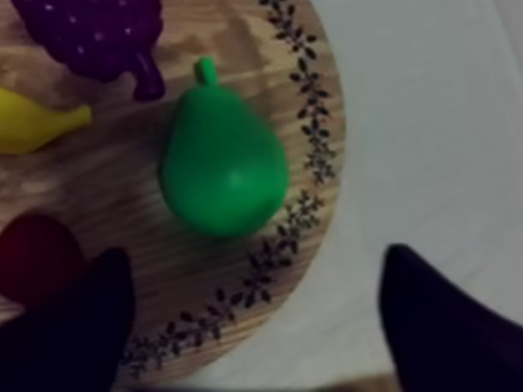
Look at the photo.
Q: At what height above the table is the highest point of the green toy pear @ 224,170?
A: 5.9 cm
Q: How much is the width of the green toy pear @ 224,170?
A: 6.0 cm
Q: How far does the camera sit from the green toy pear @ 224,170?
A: 22.6 cm
